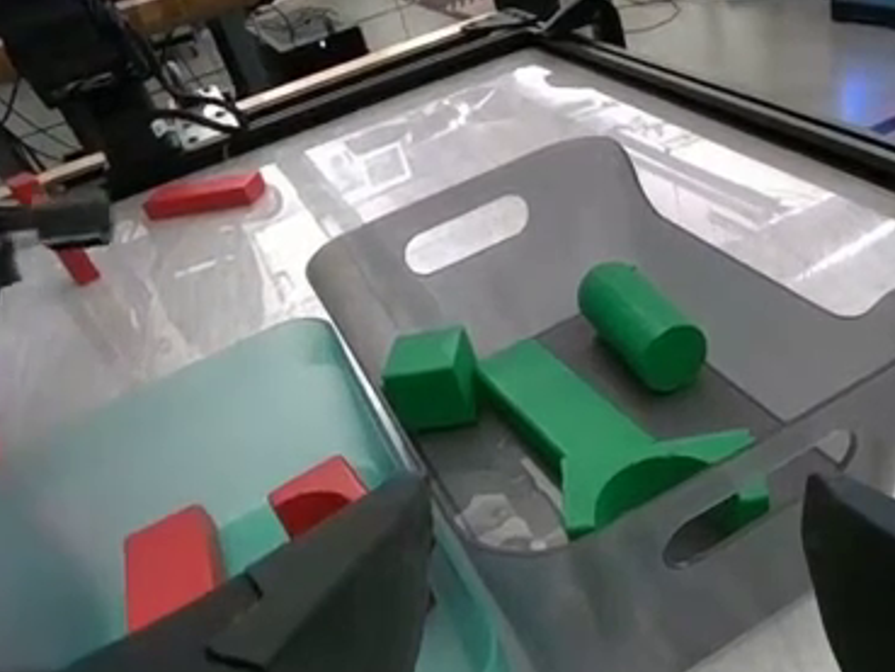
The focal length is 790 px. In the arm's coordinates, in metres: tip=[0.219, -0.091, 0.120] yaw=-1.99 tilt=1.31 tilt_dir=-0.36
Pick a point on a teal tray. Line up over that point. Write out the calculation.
Teal tray: at (207, 437)
Where the gripper would land: below the image
Gap right in the image ≈ -0.161 m
Gap up in the image ≈ 0.144 m
Image right, in the arm's axes = (cos(yaw), sin(yaw)) = (cos(-1.99), sin(-1.99)) = (-0.407, -0.913)
Image up, in the arm's axes = (-sin(yaw), cos(yaw)) = (0.913, -0.407)
Move = gap right × image right + gap up × image up = -0.161 × (-0.407, -0.913) + 0.144 × (0.913, -0.407) = (0.197, 0.088) m
Goal = tip + move = (0.219, -0.091) + (0.197, 0.088) = (0.416, -0.003) m
Length of the move = √(0.197² + 0.088²) = 0.216 m
Lined up before moving (within 0.02 m)? 0.216 ≥ 0.02, so no
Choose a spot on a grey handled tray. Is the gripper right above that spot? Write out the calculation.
Grey handled tray: at (629, 600)
Where the gripper would land: below the image
Gap right in the image ≈ -0.008 m
Gap up in the image ≈ 0.043 m
Image right, in the arm's axes = (cos(yaw), sin(yaw)) = (cos(-1.99), sin(-1.99)) = (-0.407, -0.913)
Image up, in the arm's axes = (-sin(yaw), cos(yaw)) = (0.913, -0.407)
Move = gap right × image right + gap up × image up = -0.008 × (-0.407, -0.913) + 0.043 × (0.913, -0.407) = (0.043, -0.010) m
Goal = tip + move = (0.219, -0.091) + (0.043, -0.010) = (0.262, -0.101) m
Length of the move = √(0.043² + (-0.010)²) = 0.044 m
Lined up (within 0.02 m)? 0.044 ≥ 0.02, so no
